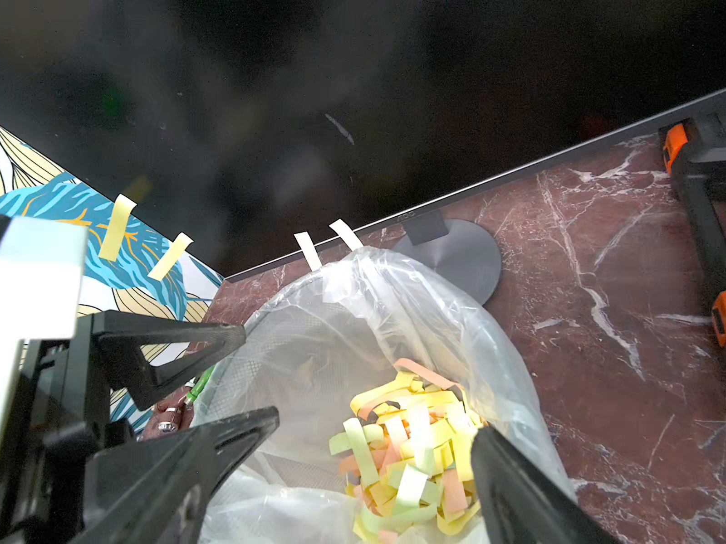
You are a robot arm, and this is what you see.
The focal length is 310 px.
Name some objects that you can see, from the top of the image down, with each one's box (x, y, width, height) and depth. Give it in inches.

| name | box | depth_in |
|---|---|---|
| colored paper strip | [98, 194, 38, 67] | 14.3 |
| colored paper strip | [329, 219, 34, 32] | 16.0 |
| colored paper strip | [147, 233, 46, 48] | 16.7 |
| trash bin with plastic bag | [193, 247, 381, 297] | 12.0 |
| colored paper strip | [393, 358, 64, 31] | 13.4 |
| colored paper strip | [350, 372, 66, 42] | 14.5 |
| colored paper strip | [343, 418, 35, 70] | 14.0 |
| colored paper strip | [329, 424, 55, 31] | 14.1 |
| colored paper strip | [396, 466, 32, 42] | 10.7 |
| colored paper strip | [441, 469, 26, 45] | 11.2 |
| colored paper strip | [437, 500, 44, 36] | 10.3 |

